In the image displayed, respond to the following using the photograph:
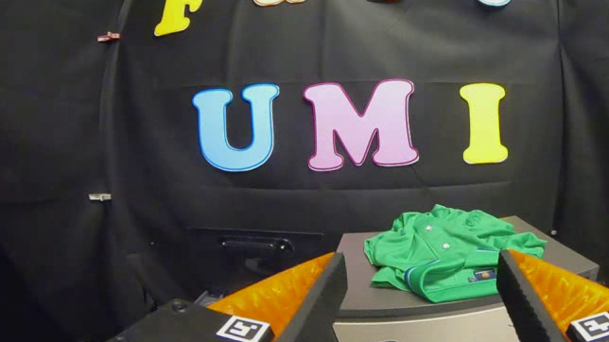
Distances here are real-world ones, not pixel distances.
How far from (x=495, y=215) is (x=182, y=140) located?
1129 mm

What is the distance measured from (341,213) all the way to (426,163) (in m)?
0.326

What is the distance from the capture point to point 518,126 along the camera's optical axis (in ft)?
2.751

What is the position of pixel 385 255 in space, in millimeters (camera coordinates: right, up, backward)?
(111, -147, -440)

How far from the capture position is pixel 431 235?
44.7 centimetres

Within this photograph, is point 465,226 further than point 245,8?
No

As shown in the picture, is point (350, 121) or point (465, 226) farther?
point (350, 121)

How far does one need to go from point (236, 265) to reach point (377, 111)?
2.176 ft

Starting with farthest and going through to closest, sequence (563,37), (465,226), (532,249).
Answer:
1. (563,37)
2. (465,226)
3. (532,249)

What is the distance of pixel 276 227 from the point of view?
1.029 m

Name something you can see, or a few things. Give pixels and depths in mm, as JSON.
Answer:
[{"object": "clothes", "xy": [449, 251], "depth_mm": 393}]

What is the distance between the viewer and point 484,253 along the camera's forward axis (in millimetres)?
356

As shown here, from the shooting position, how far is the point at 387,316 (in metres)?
0.343

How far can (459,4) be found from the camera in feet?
2.789

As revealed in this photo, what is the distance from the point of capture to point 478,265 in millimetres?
340

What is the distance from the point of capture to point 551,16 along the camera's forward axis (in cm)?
74.7

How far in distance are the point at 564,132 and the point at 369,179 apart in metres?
0.725

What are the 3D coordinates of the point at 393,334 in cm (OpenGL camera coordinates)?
(8.9, -25.0, -34.4)
